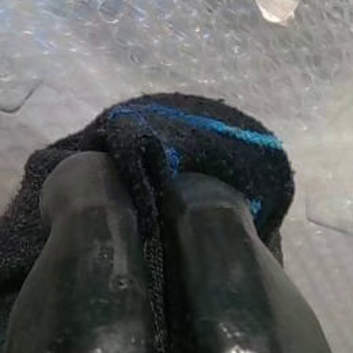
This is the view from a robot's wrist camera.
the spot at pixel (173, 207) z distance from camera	78 millimetres
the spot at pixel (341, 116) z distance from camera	249 millimetres
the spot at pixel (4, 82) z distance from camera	185 millimetres
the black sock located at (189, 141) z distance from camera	96 millimetres
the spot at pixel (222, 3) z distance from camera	202 millimetres
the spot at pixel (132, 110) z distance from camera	102 millimetres
